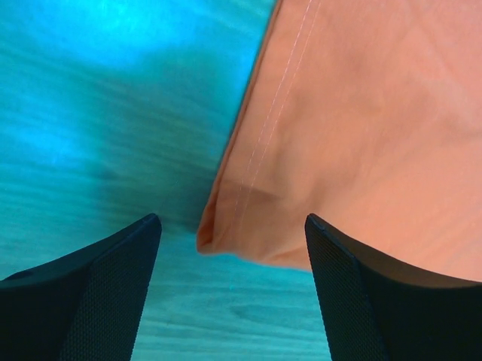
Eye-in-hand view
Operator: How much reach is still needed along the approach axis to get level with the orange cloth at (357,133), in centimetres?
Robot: Close to 4.7 cm.
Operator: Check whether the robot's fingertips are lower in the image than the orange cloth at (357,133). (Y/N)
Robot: Y.
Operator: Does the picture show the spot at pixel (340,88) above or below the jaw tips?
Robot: The spot at pixel (340,88) appears above the jaw tips in the picture.
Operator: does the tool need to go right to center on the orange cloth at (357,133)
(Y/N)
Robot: Y
